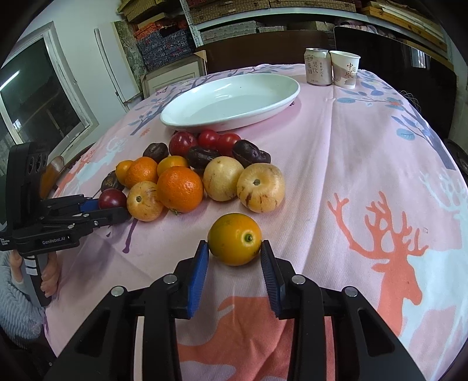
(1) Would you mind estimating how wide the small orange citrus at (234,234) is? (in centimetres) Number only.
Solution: 3.4
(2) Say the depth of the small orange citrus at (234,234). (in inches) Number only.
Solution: 4.3
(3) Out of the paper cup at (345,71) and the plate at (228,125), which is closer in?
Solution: plate
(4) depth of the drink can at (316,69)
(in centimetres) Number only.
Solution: 29.2
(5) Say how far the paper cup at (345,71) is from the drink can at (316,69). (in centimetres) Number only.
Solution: 6.7
